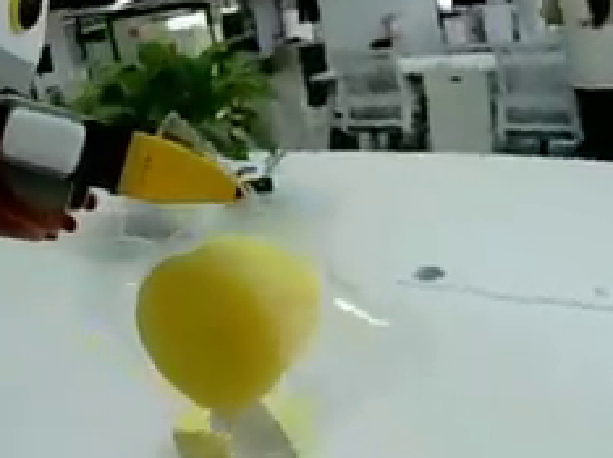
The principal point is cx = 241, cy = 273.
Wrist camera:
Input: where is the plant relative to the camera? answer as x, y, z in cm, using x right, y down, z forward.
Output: (-3.7, -26.9, 85.5)
